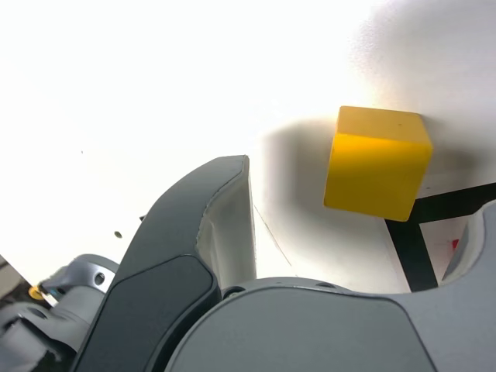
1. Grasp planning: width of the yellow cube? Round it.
Around 0.04m, I'd say.
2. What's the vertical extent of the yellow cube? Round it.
I'd say 0.04m.
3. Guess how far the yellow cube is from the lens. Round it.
0.13m.
